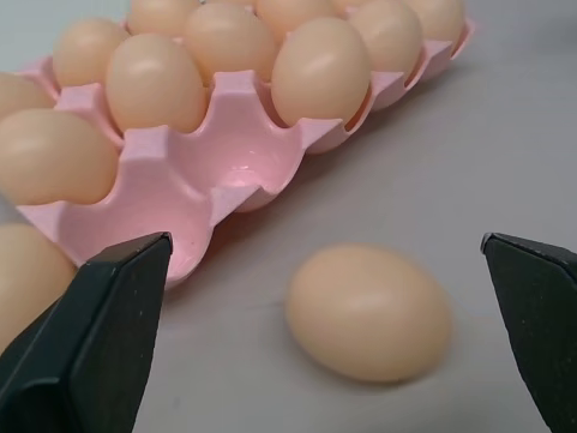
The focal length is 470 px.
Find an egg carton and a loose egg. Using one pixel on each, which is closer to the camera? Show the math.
Egg carton: pixel (222, 168), depth ≈ 18.5 cm
Loose egg: pixel (370, 311), depth ≈ 12.5 cm
Depths: 12.5 < 18.5
Closer to the camera: loose egg
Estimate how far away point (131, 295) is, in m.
0.077
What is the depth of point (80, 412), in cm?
6.0
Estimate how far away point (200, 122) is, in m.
0.188
